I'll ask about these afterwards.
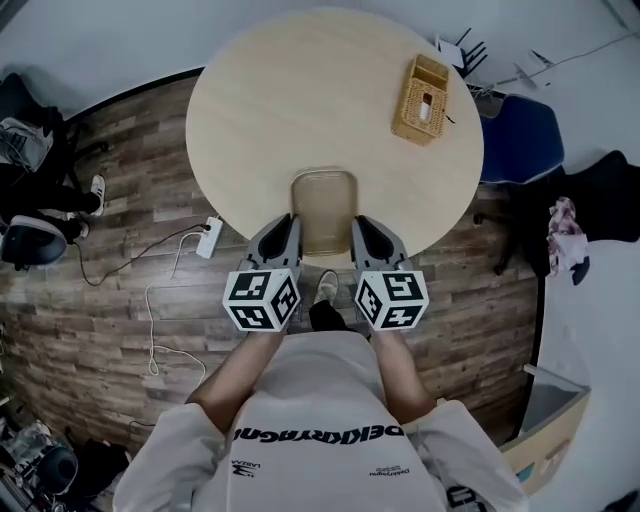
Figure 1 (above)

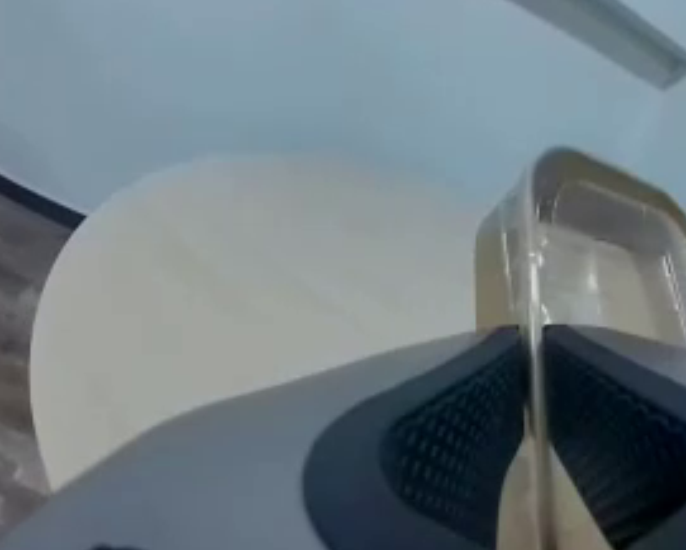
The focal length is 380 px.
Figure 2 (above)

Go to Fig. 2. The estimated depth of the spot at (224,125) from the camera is 46.9 inches.
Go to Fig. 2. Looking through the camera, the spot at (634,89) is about 39.9 inches away.
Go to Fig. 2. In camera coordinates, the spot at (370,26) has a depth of 38.9 inches.
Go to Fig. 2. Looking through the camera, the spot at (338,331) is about 19.0 inches away.
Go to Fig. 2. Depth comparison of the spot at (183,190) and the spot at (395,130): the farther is the spot at (395,130).
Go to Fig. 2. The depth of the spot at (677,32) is 29.2 inches.
